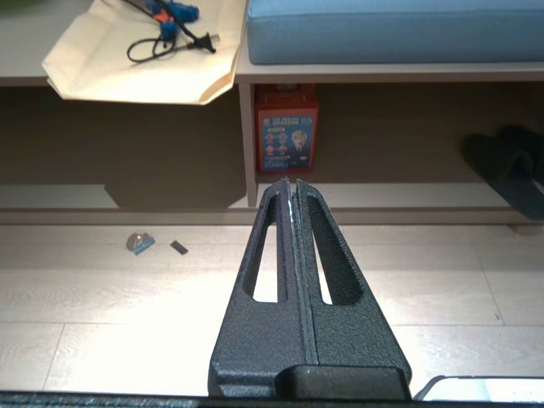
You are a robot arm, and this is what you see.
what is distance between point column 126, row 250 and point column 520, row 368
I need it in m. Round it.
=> about 0.88 metres
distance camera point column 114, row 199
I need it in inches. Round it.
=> about 35 inches
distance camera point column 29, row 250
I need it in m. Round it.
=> about 0.88 metres
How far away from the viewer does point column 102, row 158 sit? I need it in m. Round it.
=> about 0.95 metres
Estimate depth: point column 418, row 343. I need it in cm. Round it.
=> about 76 centimetres
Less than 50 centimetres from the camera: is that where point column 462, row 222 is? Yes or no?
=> no
